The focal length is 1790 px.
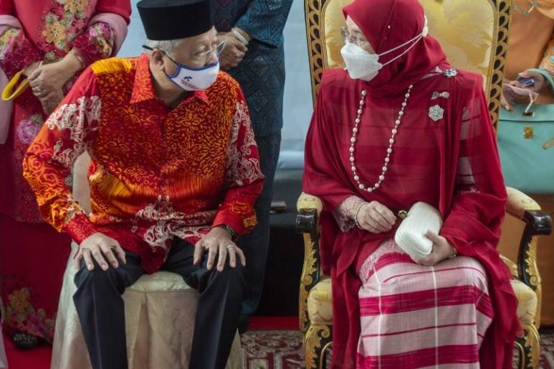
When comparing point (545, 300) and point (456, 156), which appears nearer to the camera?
point (456, 156)

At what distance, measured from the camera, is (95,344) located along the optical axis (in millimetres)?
4997

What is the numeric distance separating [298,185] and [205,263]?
3.17 m

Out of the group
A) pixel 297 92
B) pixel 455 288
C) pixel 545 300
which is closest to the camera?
pixel 455 288

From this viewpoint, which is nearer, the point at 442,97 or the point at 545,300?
the point at 442,97

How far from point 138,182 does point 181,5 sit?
671mm

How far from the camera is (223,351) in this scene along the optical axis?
16.6 feet

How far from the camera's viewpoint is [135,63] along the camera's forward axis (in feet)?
17.4

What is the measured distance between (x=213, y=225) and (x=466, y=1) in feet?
3.89

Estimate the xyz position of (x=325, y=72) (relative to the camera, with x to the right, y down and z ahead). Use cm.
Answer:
(15, -35, 567)

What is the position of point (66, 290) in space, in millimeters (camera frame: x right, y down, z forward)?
(-622, 312, 5287)

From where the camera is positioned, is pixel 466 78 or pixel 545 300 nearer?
pixel 466 78

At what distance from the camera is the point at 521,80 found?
6450 millimetres

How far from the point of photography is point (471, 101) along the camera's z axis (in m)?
5.22

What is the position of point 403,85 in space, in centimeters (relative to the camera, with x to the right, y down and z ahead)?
(37, -29, 528)

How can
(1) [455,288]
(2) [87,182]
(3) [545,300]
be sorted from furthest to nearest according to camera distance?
1. (3) [545,300]
2. (2) [87,182]
3. (1) [455,288]

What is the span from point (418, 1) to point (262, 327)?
2.07m

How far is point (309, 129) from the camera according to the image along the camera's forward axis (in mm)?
5663

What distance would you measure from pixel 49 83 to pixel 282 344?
4.52 feet

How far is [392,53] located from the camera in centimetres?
516

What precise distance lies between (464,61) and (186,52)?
3.96ft

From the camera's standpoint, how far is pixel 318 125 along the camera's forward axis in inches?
219

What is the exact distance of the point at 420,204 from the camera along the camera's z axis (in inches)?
205
